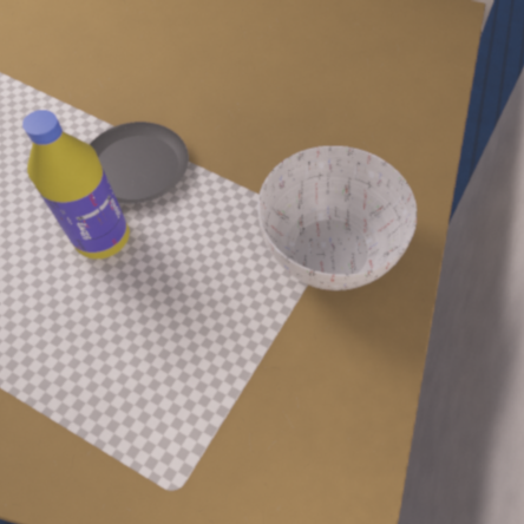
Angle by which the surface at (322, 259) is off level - 0 deg
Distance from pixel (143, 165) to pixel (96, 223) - 14.7 cm
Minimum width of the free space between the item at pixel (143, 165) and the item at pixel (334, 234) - 13.5 cm
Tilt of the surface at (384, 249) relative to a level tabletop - 54 deg
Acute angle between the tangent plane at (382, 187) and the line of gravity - 15 deg
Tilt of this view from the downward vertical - 30 deg
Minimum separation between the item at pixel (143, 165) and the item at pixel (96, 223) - 0.6 cm
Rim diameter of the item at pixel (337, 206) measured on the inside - 16.4 cm
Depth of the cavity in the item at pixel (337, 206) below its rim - 8.7 cm
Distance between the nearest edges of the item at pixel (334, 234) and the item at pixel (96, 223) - 15.8 cm
